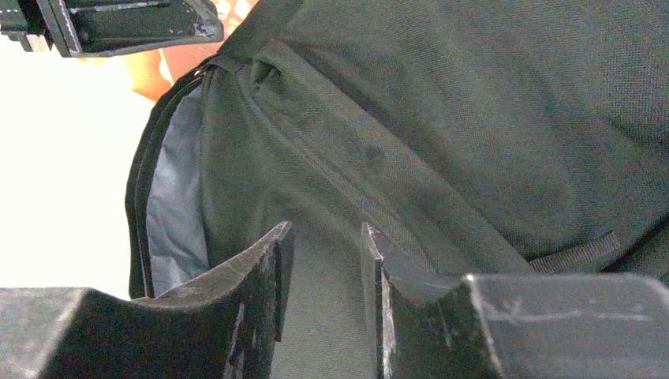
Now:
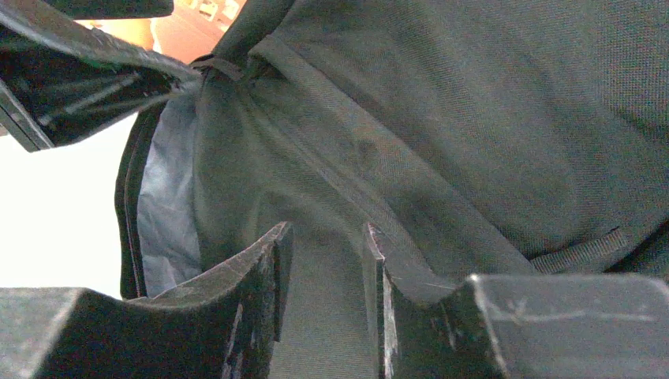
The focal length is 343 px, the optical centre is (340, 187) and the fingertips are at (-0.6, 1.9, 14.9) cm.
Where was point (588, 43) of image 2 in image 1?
[588, 57]
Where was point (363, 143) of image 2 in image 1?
[367, 147]
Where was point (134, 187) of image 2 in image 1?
[144, 189]
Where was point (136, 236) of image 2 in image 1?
[145, 236]
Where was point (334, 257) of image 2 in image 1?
[336, 257]
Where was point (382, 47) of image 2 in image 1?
[388, 54]
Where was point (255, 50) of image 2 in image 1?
[260, 53]
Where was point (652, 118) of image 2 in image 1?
[647, 130]
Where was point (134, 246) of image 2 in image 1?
[143, 246]
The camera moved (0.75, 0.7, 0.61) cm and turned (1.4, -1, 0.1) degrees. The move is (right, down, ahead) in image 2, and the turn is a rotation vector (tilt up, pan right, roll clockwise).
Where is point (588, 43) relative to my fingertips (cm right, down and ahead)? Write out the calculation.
Match in image 1: (588, 57)
Lens distortion: small
Corrected for the turn = (588, 57) rotated by (-1.4, 1, -0.1) degrees = (595, 64)
Disparity in y = 64 - 43 = 21 px
Pixels from centre = 64 - 187 = -123 px
Depth = (focal length * move down - pixels from centre * move ahead) / disparity = (343 * 0.7 - (-123) * 0.61) / 21 = (240.1 - (-75.03)) / 21 = 315.13 / 21 = 15.0 cm
Right of the camera: about 11.0 cm
Down from the camera: about -6.4 cm
From the fingertips = (right, down, depth) - fingertips = (11.0, -6.4, 15.0) - (-0.6, 1.9, 14.9) = (11.6, -8.3, 0.1) cm
Between the fingers? no
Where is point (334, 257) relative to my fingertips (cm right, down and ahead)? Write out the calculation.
Match in image 1: (336, 257)
Lens distortion: small
Corrected for the turn = (336, 257) rotated by (-1.4, 1, -0.1) degrees = (342, 266)
Disparity in y = 266 - 257 = 9 px, too small to triangulate
Depth by eye: about 23.6 cm
Right of the camera = (x - centre x) * depth / focal length = (334 - 340) * 23.6 / 343 = -0.4 cm
Down from the camera = (y - centre y) * depth / focal length = (257 - 187) * 23.6 / 343 = 4.8 cm
From the fingertips = (right, down, depth) - fingertips = (-0.4, 4.8, 23.6) - (-0.6, 1.9, 14.9) = (0.2, 2.9, 8.7) cm
Between the fingers? no
